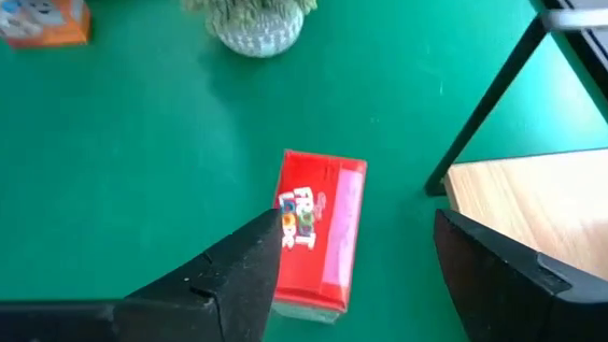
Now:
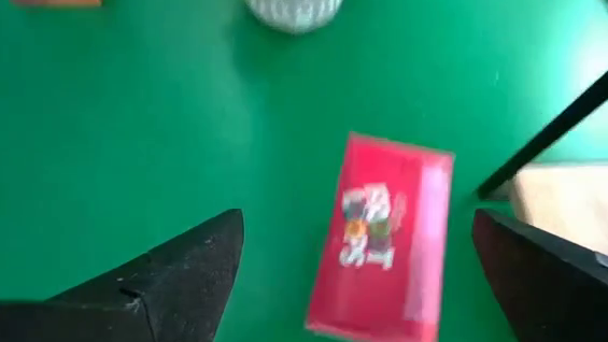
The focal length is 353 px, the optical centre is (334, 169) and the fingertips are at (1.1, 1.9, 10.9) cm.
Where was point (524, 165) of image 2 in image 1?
[452, 163]
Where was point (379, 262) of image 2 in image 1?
[304, 244]
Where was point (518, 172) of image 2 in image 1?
[448, 170]
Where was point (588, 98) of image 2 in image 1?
[488, 98]
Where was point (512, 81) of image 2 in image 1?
[456, 91]
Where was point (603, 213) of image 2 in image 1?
[521, 201]
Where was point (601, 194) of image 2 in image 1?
[518, 184]
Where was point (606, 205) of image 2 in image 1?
[524, 194]
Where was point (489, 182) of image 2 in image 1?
[431, 180]
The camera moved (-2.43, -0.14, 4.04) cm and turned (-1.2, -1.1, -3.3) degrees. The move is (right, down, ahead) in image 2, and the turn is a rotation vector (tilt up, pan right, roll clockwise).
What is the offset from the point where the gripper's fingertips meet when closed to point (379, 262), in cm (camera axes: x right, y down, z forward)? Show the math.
Match in image 1: (304, 244)
Lens distortion: small
With the camera's turn undone = (304, 244) rotated by (1.2, 1.1, 3.3) degrees = (307, 235)
Parallax in x = 307 - 379 = -72 px
Pixels from centre = 307 - 334 = -27 px
Depth = (focal length × move right - pixels from centre × move ahead) / parallax = (353 × (-2.43) - (-27) × 4.04) / (-72) = (-857.79 - (-109.08)) / (-72) = -748.71 / (-72) = 10.4 cm
Right of the camera = (x - centre x) × depth / focal length = (379 - 334) × 10.4 / 353 = 1.3 cm
Down from the camera = (y - centre y) × depth / focal length = (262 - 169) × 10.4 / 353 = 2.7 cm
Offset = (right, down, depth) - fingertips = (1.3, 2.7, 10.4) - (1.1, 1.9, 10.9) = (0.2, 0.8, -0.5) cm
Between the fingers? yes
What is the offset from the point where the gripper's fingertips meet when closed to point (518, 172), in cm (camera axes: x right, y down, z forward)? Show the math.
Match in image 1: (448, 170)
Lens distortion: small
With the camera's turn undone = (448, 170) rotated by (1.2, 1.1, 3.3) degrees = (455, 169)
Parallax in x = 455 - 518 = -63 px
Pixels from centre = 455 - 334 = 121 px
Depth = (focal length × move right - pixels from centre × move ahead) / parallax = (353 × (-2.43) - 121 × 4.04) / (-63) = (-857.79 - 488.84) / (-63) = -1346.63 / (-63) = 21.4 cm
Right of the camera = (x - centre x) × depth / focal length = (518 - 334) × 21.4 / 353 = 11.2 cm
Down from the camera = (y - centre y) × depth / focal length = (172 - 169) × 21.4 / 353 = 0.2 cm
Offset = (right, down, depth) - fingertips = (11.2, 0.2, 21.4) - (1.1, 1.9, 10.9) = (10.1, -1.7, 10.5) cm
Between the fingers? no
